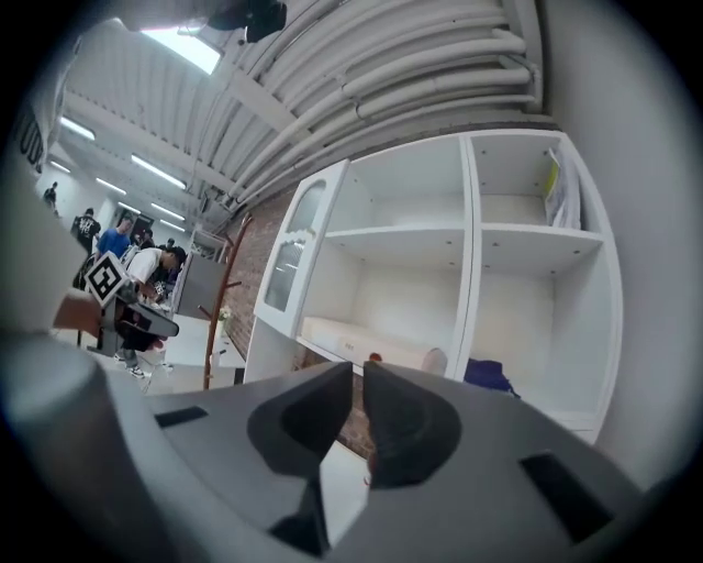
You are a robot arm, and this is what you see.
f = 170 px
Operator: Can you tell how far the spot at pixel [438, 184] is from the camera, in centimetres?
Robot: Its depth is about 51.3 cm.
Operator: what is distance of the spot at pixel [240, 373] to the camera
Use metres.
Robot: Looks like 1.036 m.
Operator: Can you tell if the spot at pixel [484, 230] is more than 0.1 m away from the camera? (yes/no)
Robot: yes
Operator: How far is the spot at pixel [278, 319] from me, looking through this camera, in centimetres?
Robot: It's about 49.1 cm away.
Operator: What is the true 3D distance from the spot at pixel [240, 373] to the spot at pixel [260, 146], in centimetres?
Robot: 246.7 cm or so.
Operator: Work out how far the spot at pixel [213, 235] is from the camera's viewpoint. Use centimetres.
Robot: About 245.1 cm from the camera.
